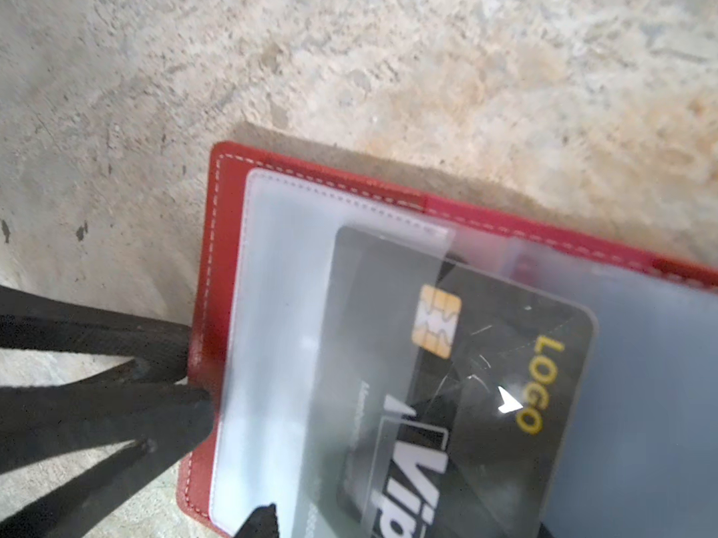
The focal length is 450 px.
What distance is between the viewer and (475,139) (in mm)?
91

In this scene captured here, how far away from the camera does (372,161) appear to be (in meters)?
0.103

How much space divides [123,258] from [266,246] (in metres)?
0.063

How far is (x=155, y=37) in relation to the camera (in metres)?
0.131

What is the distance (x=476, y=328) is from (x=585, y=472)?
32 mm

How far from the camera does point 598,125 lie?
8.0 centimetres

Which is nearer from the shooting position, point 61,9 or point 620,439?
point 620,439

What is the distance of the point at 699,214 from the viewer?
0.074m

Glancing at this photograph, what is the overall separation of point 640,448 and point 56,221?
0.606 ft

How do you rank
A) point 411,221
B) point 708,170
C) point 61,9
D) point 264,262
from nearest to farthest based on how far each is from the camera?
point 708,170
point 411,221
point 264,262
point 61,9

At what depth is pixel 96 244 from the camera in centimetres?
15.6

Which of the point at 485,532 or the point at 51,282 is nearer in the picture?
the point at 485,532

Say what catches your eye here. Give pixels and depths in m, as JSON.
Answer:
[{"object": "black card", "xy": [519, 469], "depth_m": 0.075}]

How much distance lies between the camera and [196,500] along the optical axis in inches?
5.70

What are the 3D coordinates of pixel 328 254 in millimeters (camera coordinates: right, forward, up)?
(-7, 104, 3)

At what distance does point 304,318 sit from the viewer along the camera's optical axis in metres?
0.110

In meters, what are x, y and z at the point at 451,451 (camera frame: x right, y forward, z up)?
(0.017, 0.082, -0.032)
